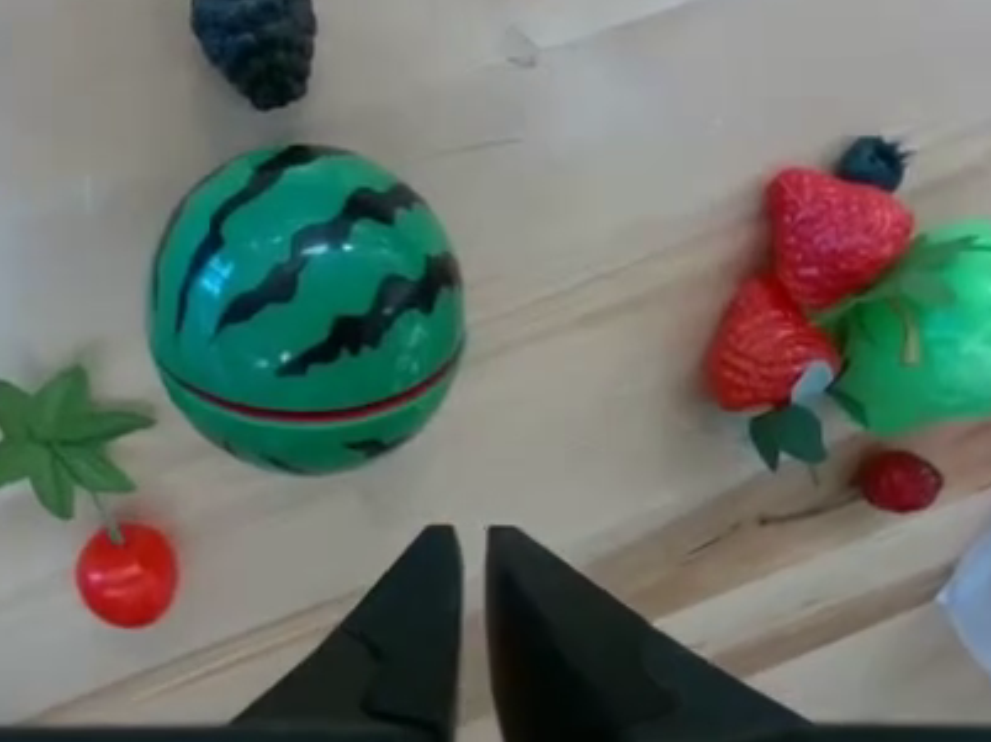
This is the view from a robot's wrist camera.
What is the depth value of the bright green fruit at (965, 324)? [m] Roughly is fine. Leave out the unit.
0.19
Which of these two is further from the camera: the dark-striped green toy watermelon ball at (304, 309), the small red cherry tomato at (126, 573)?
small red cherry tomato
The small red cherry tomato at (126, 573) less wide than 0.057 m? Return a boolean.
True
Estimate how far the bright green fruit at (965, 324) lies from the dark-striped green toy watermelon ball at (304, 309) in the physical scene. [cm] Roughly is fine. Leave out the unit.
16
